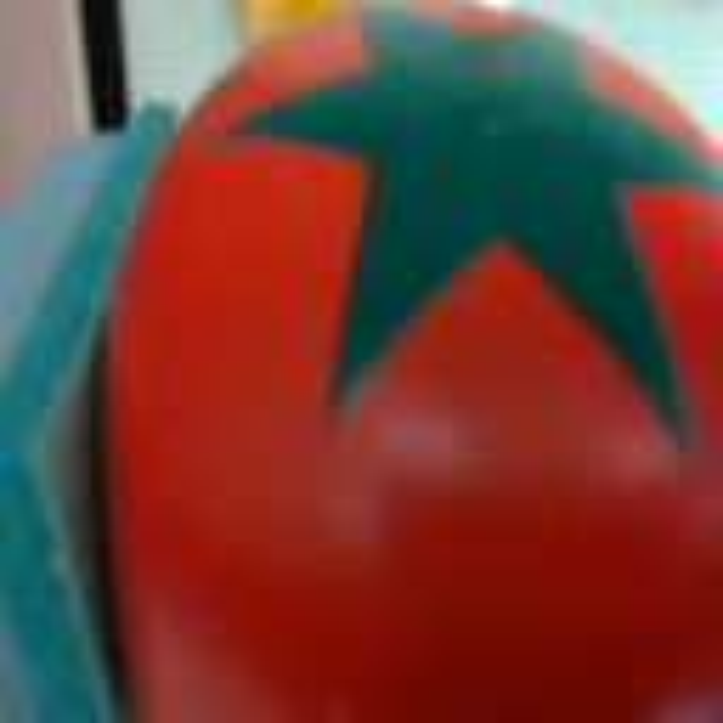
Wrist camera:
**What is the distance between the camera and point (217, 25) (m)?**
Its depth is about 0.280 meters.

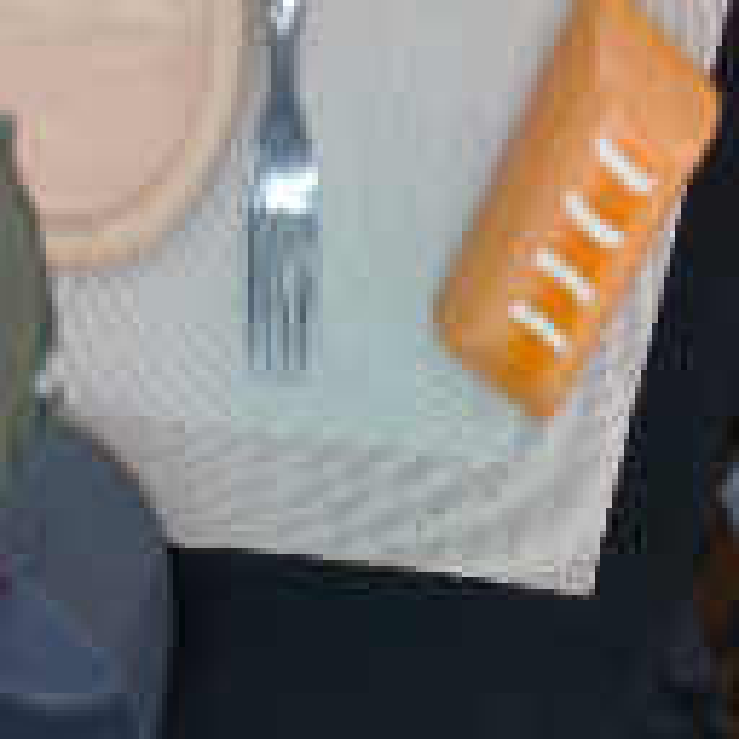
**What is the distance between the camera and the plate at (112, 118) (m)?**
Its depth is about 0.242 meters.

